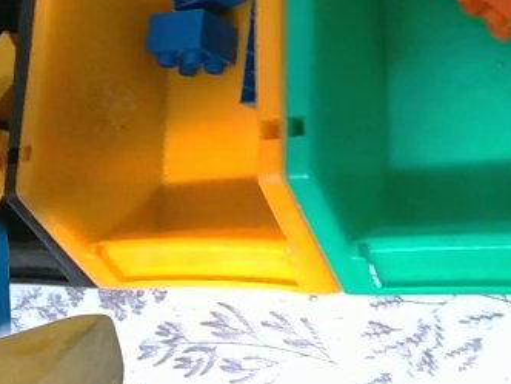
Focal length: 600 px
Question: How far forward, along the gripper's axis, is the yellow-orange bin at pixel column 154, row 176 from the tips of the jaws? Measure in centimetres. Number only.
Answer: 18.9

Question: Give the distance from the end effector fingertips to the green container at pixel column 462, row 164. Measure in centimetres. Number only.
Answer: 16.2

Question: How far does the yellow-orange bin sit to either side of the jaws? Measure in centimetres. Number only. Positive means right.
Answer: -9.0

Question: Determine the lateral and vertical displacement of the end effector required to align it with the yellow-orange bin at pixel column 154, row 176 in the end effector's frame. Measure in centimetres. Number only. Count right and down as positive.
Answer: [-9.0, 8.5]

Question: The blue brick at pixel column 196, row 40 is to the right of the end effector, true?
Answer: No

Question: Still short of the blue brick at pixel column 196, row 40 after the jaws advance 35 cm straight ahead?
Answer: No

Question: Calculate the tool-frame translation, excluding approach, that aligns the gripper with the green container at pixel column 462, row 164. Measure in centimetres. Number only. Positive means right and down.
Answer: [5.2, 5.2]

